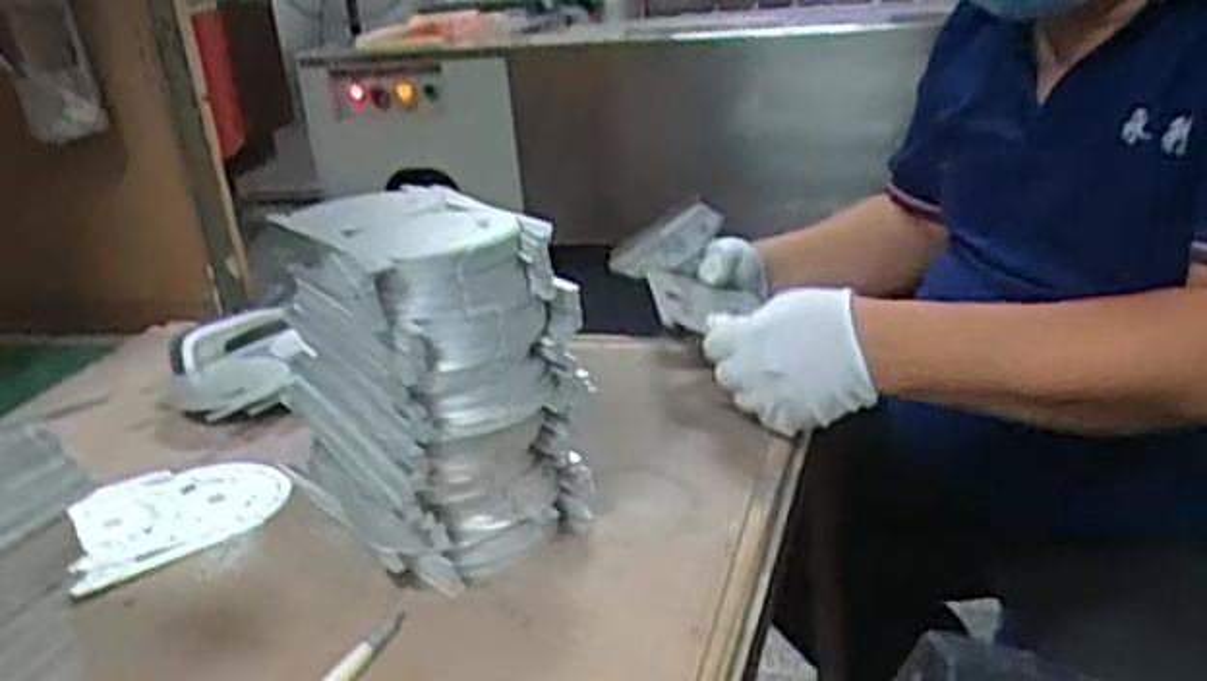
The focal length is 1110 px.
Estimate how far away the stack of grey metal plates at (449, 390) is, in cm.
69.5
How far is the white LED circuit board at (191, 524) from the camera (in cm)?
73.9
